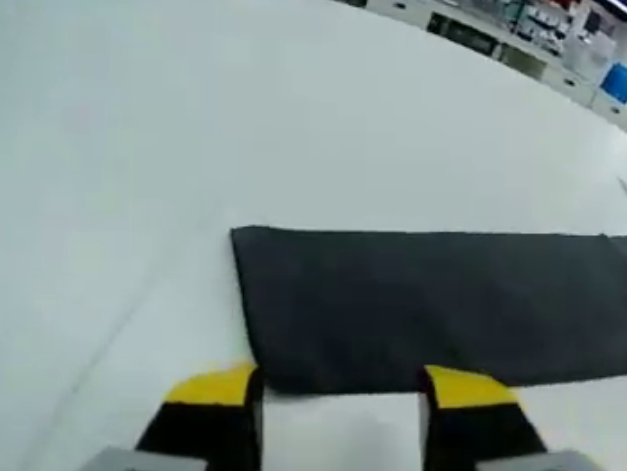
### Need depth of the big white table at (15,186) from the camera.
Its depth is about 17.2 centimeters.

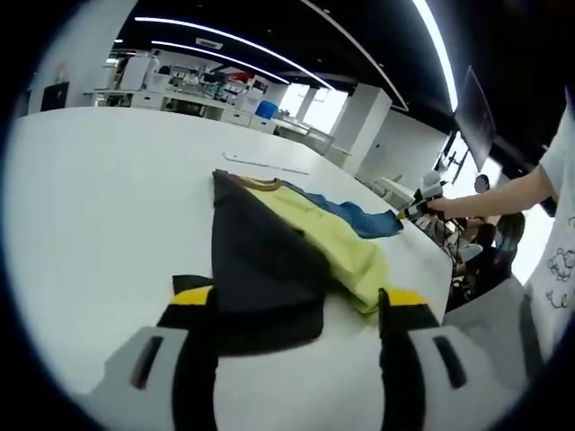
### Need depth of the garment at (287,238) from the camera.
Its depth is about 21.3 centimeters.

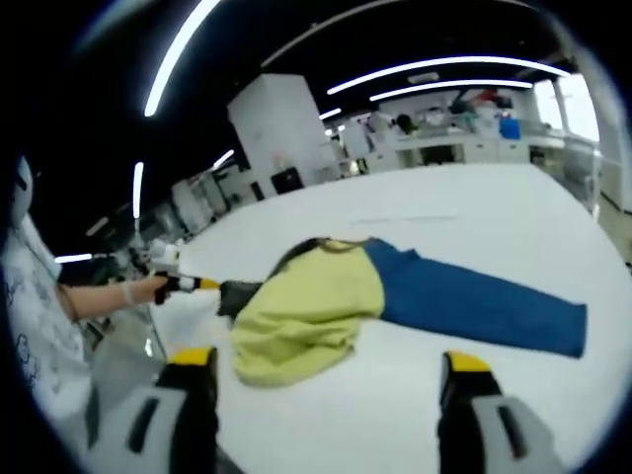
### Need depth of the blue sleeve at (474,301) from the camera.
Its depth is about 21.9 centimeters.

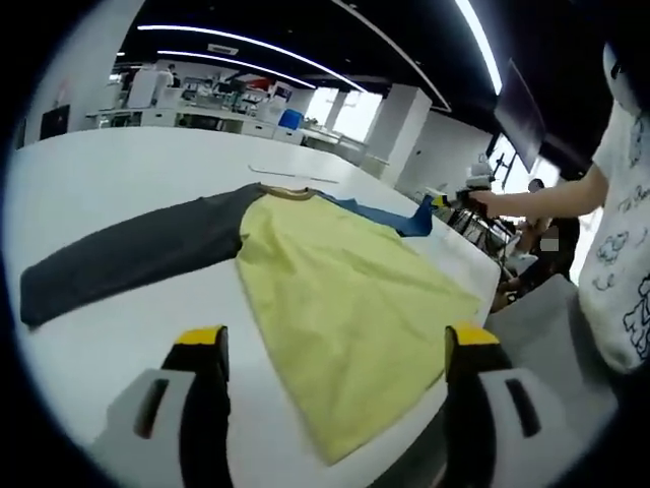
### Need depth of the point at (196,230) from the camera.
Its depth is about 22.9 centimeters.

